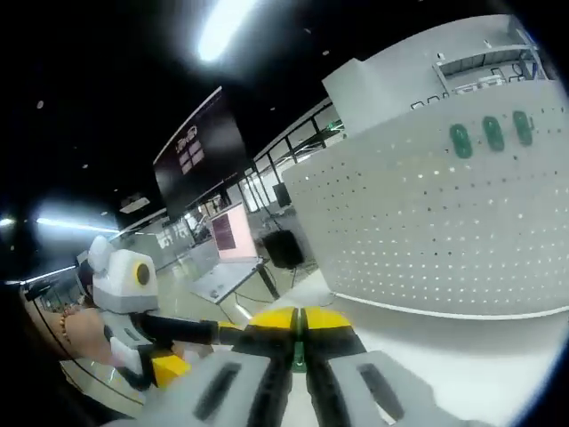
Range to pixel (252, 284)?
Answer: Pixel (252, 284) has a depth from the camera of 277.0 centimetres.
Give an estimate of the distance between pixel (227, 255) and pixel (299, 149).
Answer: Pixel (227, 255) and pixel (299, 149) sit about 428.9 centimetres from each other.
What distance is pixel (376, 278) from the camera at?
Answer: Pixel (376, 278) appears at a camera distance of 36.3 centimetres.
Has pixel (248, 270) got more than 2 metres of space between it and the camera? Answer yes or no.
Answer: no
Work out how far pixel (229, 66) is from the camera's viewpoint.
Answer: Measured from the camera, pixel (229, 66) is 162.0 centimetres away.
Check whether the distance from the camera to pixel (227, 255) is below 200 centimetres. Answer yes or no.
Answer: yes
